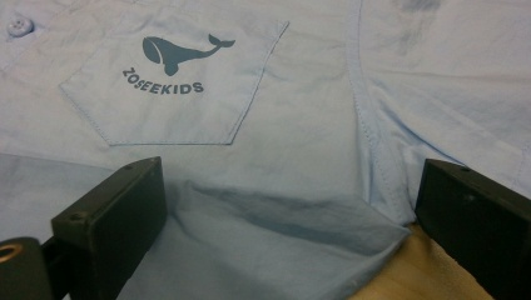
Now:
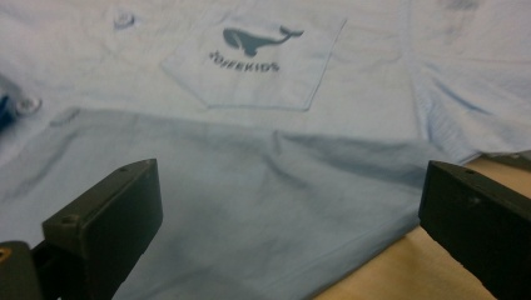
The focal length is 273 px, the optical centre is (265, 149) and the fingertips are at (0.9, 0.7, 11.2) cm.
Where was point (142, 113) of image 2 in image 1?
[27, 155]
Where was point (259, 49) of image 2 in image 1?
[182, 64]
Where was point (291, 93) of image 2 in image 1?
[213, 122]
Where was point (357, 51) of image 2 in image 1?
[296, 66]
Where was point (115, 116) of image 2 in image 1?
out of view
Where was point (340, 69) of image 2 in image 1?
[273, 89]
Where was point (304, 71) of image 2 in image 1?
[232, 93]
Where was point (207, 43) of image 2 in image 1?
[121, 56]
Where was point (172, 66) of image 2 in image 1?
[74, 89]
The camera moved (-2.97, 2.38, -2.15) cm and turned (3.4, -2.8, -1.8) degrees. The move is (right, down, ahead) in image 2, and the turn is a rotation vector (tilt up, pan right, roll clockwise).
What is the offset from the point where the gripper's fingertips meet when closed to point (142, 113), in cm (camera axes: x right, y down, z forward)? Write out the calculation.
In image 1: (27, 155)
Lens distortion: small
Without the rotation = (27, 155) rotated by (-3.4, 2.8, 1.8) degrees = (49, 164)
Shift in x = 49 − 142 = -93 px
Pixels from centre = 49 − 265 = -216 px
Depth = (focal length × move right − pixels from centre × move ahead) / shift = (273 × (-2.97) − (-216) × (-2.15)) / (-93) = (-810.81 − 464.4) / (-93) = -1275.21 / (-93) = 13.7 cm
Right of the camera = (x − centre x) × depth / focal length = (142 − 265) × 13.7 / 273 = -6.2 cm
Down from the camera = (y − centre y) × depth / focal length = (113 − 149) × 13.7 / 273 = -1.8 cm
From the fingertips = (right, down, depth) − fingertips = (-6.2, -1.8, 13.7) − (0.9, 0.7, 11.2) = (-7.1, -2.5, 2.5) cm
Between the fingers? no
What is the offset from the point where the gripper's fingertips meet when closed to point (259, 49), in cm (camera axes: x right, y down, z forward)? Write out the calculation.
In image 1: (182, 64)
Lens distortion: small
Without the rotation = (182, 64) rotated by (-3.4, 2.8, 1.8) degrees = (200, 80)
Shift in x = 200 − 259 = -59 px
Pixels from centre = 200 − 265 = -65 px
Depth = (focal length × move right − pixels from centre × move ahead) / shift = (273 × (-2.97) − (-65) × (-2.15)) / (-59) = (-810.81 − 139.75) / (-59) = -950.56 / (-59) = 16.1 cm
Right of the camera = (x − centre x) × depth / focal length = (259 − 265) × 16.1 / 273 = -0.4 cm
Down from the camera = (y − centre y) × depth / focal length = (49 − 149) × 16.1 / 273 = -5.9 cm
From the fingertips = (right, down, depth) − fingertips = (-0.4, -5.9, 16.1) − (0.9, 0.7, 11.2) = (-1.3, -6.6, 4.9) cm
Between the fingers? no
